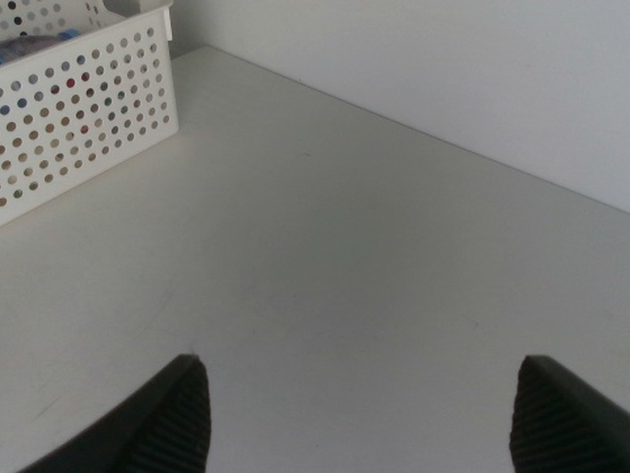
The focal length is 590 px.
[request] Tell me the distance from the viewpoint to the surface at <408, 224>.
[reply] 0.568 m
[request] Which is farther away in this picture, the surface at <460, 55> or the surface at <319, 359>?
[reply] the surface at <460, 55>
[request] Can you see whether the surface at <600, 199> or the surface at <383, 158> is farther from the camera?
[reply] the surface at <383, 158>
